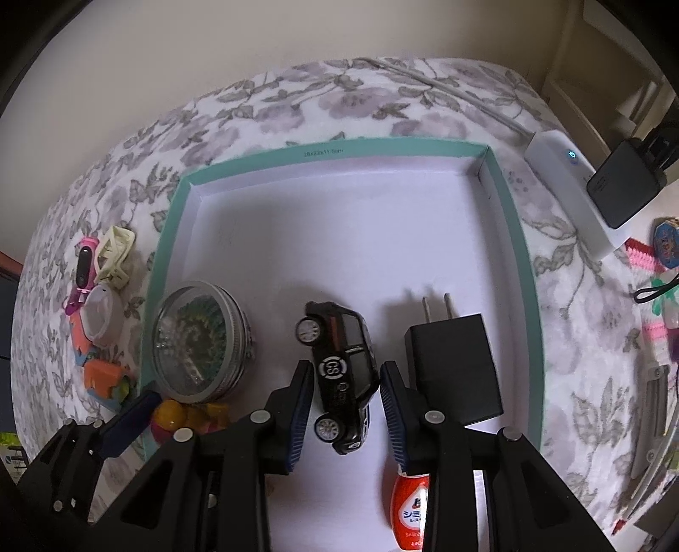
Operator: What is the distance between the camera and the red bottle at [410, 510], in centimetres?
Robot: 9.7 centimetres or so.
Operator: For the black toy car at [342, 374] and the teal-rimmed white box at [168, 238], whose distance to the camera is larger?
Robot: The more distant is the teal-rimmed white box.
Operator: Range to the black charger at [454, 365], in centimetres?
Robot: The black charger at [454, 365] sits about 10.7 centimetres away.
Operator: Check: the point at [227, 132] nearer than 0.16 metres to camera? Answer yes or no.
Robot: no
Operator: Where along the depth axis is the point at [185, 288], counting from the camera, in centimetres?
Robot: Around 12.9 centimetres.
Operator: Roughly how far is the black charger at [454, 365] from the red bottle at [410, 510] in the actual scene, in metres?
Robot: Roughly 0.079 metres in a straight line.
